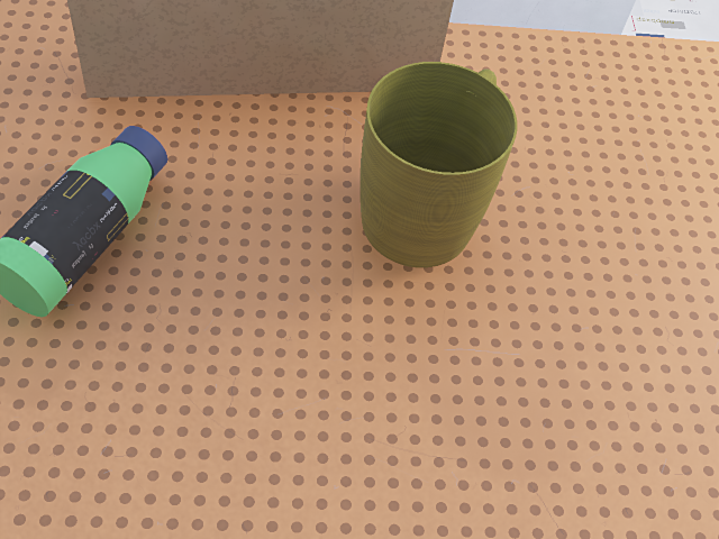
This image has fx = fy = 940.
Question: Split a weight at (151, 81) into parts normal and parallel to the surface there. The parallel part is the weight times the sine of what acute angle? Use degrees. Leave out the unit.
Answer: 90

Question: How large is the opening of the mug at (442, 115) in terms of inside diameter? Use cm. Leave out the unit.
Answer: 7.5

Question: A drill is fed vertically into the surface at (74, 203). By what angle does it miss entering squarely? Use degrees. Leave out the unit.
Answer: 13

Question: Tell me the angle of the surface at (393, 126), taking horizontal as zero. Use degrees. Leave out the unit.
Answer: 87

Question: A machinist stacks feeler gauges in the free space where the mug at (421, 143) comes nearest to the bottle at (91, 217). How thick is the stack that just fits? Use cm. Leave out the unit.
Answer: 11.0

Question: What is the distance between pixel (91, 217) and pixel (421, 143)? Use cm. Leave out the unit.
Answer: 19.1

